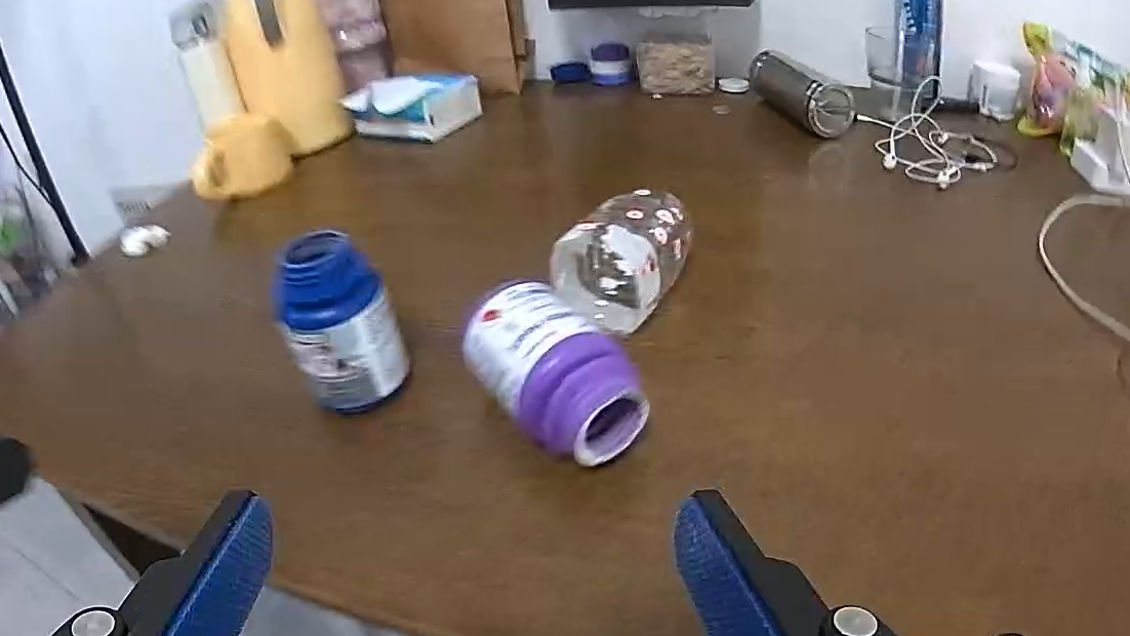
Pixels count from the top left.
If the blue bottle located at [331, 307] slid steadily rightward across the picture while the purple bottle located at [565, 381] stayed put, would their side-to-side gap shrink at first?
yes

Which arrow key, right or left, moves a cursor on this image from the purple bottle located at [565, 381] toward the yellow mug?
left

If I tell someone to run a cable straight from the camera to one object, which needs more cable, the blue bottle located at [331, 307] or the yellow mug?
the yellow mug

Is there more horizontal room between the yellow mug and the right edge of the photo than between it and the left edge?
yes

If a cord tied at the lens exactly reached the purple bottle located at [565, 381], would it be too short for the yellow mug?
yes

